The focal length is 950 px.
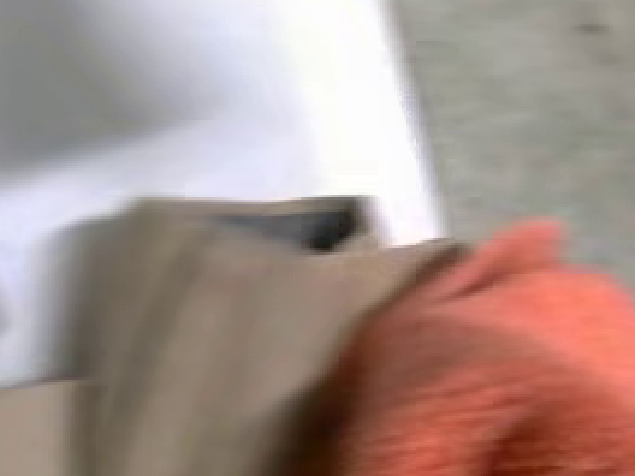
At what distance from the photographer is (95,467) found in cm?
18.0

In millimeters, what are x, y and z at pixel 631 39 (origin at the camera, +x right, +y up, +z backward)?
(167, 106, -500)

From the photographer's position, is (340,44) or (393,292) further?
(340,44)

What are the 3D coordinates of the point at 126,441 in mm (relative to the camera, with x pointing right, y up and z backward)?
(-35, -38, -177)

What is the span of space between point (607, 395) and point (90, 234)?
13.9cm

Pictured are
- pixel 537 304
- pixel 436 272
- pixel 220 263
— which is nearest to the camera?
pixel 220 263

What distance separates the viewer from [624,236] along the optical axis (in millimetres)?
532

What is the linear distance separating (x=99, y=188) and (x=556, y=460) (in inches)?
5.68

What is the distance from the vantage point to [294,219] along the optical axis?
12.57 inches

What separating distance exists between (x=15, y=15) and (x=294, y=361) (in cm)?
11.2

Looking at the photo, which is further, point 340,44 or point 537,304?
point 340,44

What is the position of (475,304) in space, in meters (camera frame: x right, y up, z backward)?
(0.039, -0.016, -0.234)

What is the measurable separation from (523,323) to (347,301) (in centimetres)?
5.9

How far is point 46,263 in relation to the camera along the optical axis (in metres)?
0.22

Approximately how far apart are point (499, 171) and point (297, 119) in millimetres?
205

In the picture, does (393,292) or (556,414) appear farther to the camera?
(393,292)

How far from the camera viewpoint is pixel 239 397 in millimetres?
176

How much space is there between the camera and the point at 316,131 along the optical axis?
15.47 inches

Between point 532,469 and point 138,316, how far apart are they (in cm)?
8.0

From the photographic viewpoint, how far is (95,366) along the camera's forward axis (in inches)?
7.34

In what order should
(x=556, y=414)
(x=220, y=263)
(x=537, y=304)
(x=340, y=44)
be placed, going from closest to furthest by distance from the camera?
(x=556, y=414) → (x=220, y=263) → (x=537, y=304) → (x=340, y=44)

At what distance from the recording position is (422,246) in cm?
30.1

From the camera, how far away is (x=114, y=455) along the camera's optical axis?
17.7cm
